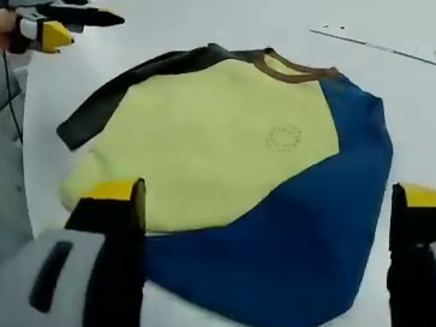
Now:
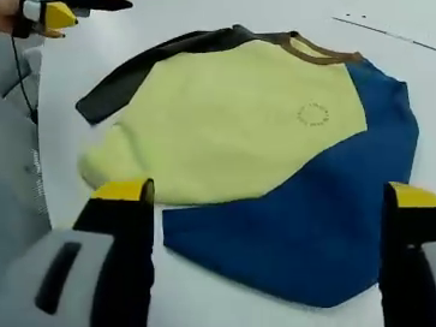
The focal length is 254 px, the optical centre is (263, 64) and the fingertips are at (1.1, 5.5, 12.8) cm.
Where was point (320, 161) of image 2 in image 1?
[289, 186]
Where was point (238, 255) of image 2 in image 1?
[206, 282]
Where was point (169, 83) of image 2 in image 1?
[143, 107]
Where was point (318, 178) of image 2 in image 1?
[288, 204]
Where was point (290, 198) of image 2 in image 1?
[258, 226]
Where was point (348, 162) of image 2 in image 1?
[319, 187]
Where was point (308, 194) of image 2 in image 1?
[277, 220]
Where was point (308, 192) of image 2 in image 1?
[277, 219]
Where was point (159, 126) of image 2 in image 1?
[132, 152]
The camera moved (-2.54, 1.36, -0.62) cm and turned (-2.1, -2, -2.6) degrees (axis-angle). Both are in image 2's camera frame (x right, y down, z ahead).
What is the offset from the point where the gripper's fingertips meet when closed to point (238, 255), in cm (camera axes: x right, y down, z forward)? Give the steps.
Match in image 1: (206, 282)
Lens distortion: too large to triangulate
Depth: about 14.1 cm
Right of the camera: about -1.7 cm
Down from the camera: about 13.3 cm
Offset = (right, down, depth) - fingertips = (-1.7, 13.3, 14.1) - (1.1, 5.5, 12.8) = (-2.8, 7.8, 1.3) cm
Between the fingers? no
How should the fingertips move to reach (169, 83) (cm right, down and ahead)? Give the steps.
Match in image 1: (143, 107)
Lens distortion: too large to triangulate
Depth: about 31.8 cm
Right of the camera: about -12.3 cm
Down from the camera: about 2.4 cm
Offset = (right, down, depth) - fingertips = (-12.3, 2.4, 31.8) - (1.1, 5.5, 12.8) = (-13.4, -3.1, 19.0) cm
Between the fingers? no
